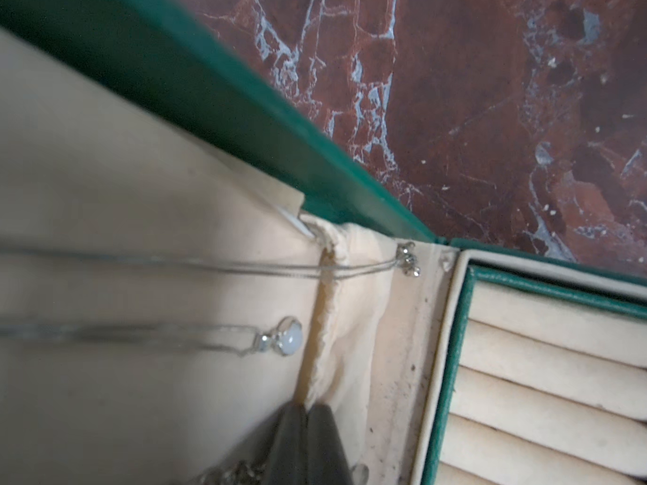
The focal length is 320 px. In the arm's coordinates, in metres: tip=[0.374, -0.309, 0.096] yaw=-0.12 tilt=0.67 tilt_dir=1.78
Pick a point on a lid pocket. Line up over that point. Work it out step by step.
Lid pocket: pixel (354, 315)
Where the gripper would land: (343, 364)
Error right in the picture ≈ 0.015 m
Error up in the picture ≈ 0.029 m
Picture right, in the arm's axes = (cos(yaw), sin(yaw)) = (cos(-0.12), sin(-0.12)) = (0.993, -0.120)
Picture up, in the arm's axes = (-sin(yaw), cos(yaw)) = (0.120, 0.993)
Move = error right × picture right + error up × picture up = 0.015 × (0.993, -0.120) + 0.029 × (0.120, 0.993) = (0.018, 0.027) m
New position = tip + move = (0.374, -0.309) + (0.018, 0.027) = (0.392, -0.282) m
Distance to move = √(0.018² + 0.027²) = 0.032 m
Lined up before moving (within 0.02 m)? 0.032 ≥ 0.02, so no
